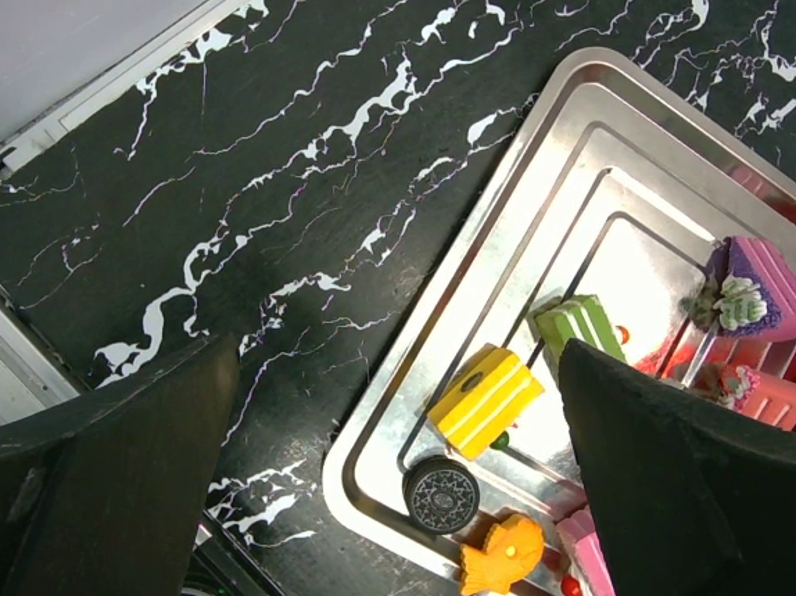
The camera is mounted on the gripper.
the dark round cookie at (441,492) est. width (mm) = 46
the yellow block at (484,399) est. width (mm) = 45
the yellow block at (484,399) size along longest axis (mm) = 66
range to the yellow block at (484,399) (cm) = 32.1
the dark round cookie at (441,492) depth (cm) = 33.1
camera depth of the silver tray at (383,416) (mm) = 339
